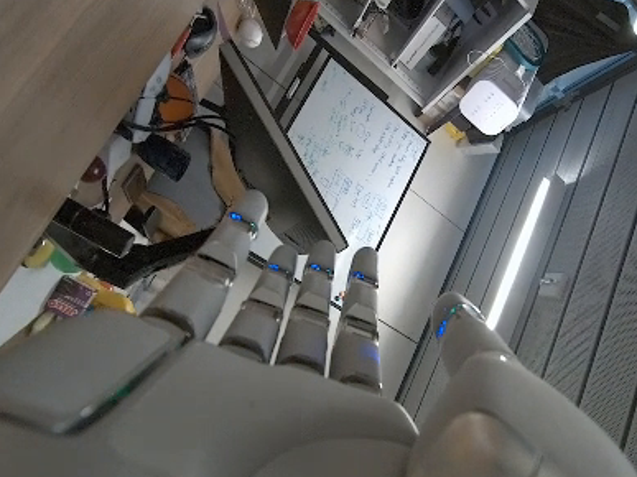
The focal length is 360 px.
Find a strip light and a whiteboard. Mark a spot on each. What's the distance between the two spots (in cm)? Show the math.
Strip light: at (542, 188), depth ≈ 205.4 cm
Whiteboard: at (359, 147), depth ≈ 219.7 cm
Offset across the image ≈ 106.7 cm
Depth offset = 219.7 − 205.4 = 14.3 cm
Distance = √(offset across the image² + depth offset²) = √(106.7² + 14.3²) = 107.7 cm
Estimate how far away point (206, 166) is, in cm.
167.4
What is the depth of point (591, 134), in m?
2.168
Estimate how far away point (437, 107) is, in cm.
247.0
